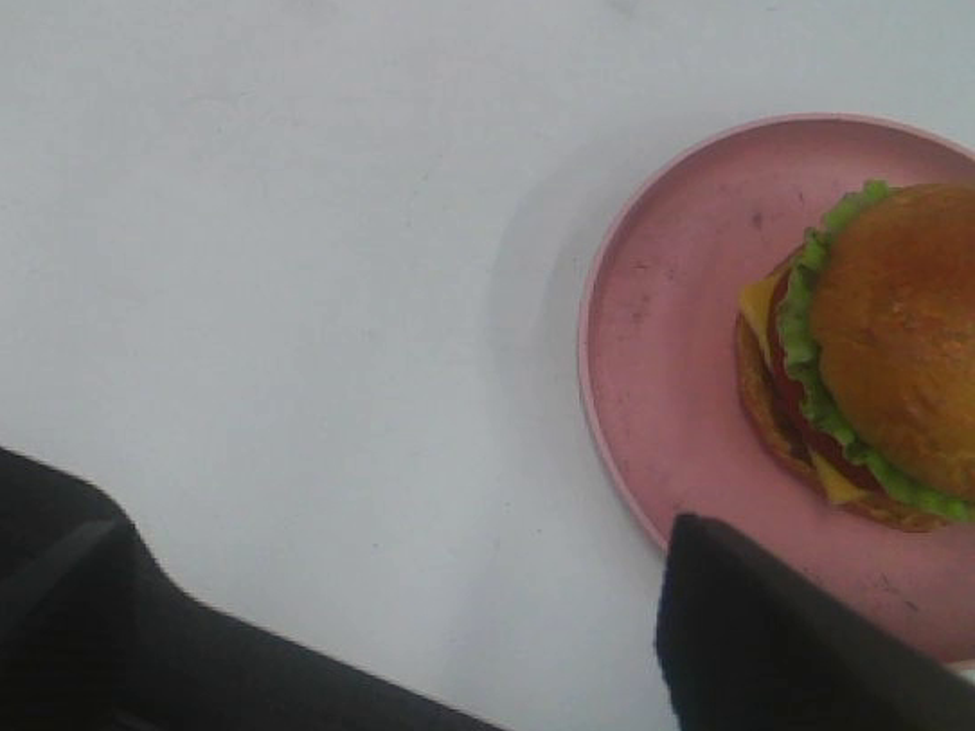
(1) is the burger near x=876, y=359 on the gripper's right side
(Y/N)
Solution: Y
(2) Is the round pink plate near x=670, y=388 less than 60 cm from where the fingers end? (Y/N)
Solution: Y
(3) Advance the TCP 8.4 cm along its approach direction: would it remain short of the burger near x=876, y=359? (Y/N)
Solution: Y
